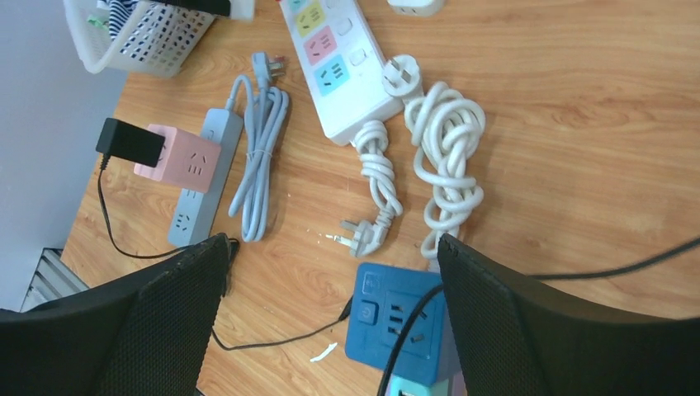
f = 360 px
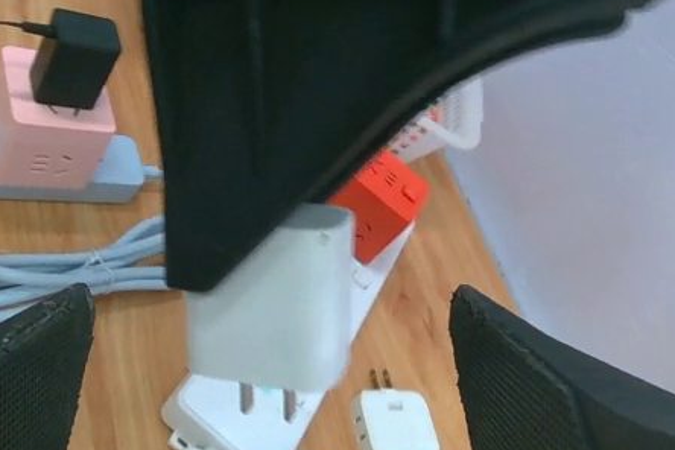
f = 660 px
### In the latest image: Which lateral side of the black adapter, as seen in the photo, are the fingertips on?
right

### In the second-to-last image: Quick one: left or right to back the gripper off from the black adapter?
right

